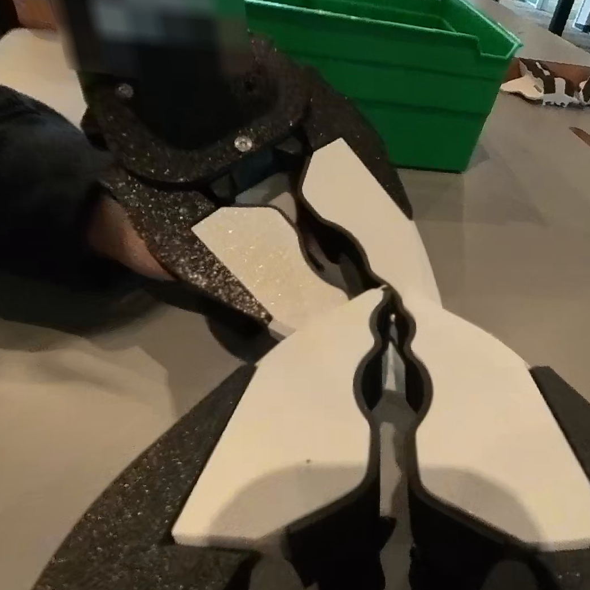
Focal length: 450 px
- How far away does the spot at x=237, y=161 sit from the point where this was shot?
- Approximately 168 millimetres
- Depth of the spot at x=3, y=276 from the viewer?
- Approximately 261 millimetres
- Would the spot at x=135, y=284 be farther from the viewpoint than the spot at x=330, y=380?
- Yes
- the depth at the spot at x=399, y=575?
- Approximately 145 millimetres
